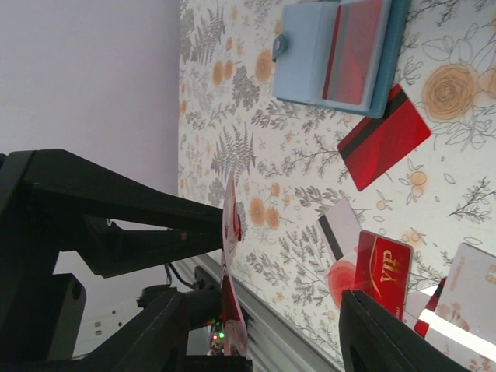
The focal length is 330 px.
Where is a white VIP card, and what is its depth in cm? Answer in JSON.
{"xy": [494, 296], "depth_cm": 21.5}
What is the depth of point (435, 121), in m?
0.24
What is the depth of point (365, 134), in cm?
30.2
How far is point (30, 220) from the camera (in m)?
0.12
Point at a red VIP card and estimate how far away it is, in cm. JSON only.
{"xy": [382, 140], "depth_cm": 28.6}
